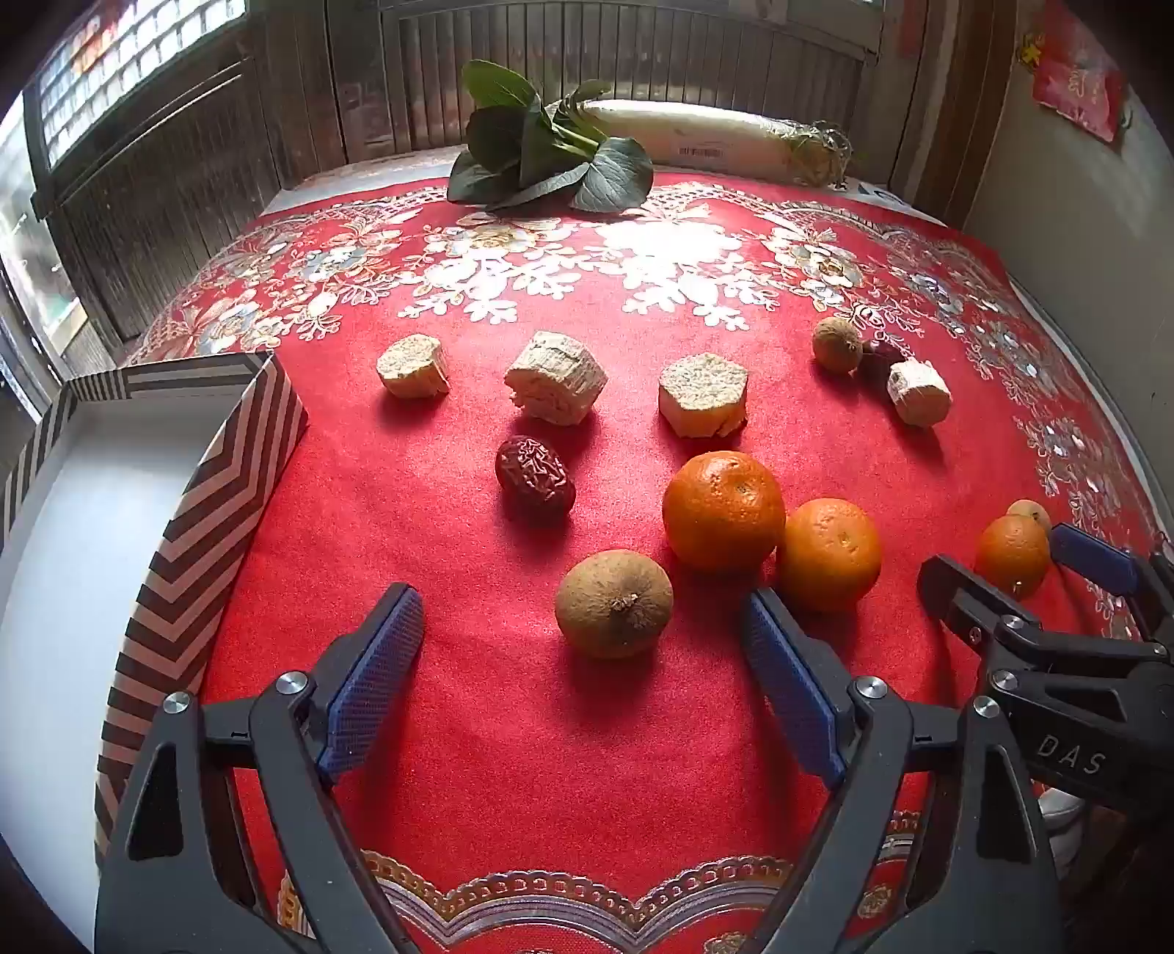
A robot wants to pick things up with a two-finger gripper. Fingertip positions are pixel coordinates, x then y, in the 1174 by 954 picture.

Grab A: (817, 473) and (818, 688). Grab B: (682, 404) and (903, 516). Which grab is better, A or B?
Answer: A

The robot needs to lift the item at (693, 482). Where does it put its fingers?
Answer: [[629, 485], [886, 615]]

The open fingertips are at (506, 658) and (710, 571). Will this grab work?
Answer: No

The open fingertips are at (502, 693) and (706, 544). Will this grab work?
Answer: No

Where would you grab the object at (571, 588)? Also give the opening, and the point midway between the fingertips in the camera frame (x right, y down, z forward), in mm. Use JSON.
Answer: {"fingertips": [[546, 518], [690, 724]], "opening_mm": 67, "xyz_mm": [8, 34, 110]}

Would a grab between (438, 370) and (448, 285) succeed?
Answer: No

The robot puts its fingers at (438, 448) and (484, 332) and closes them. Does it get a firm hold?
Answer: No

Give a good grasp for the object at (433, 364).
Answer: [[357, 396], [471, 354]]

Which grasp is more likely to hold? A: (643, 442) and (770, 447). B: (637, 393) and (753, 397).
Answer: B

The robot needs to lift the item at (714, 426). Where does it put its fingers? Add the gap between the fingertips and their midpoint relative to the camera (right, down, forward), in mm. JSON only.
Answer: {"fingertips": [[628, 381], [773, 426]], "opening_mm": 55, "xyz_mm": [43, -27, 156]}

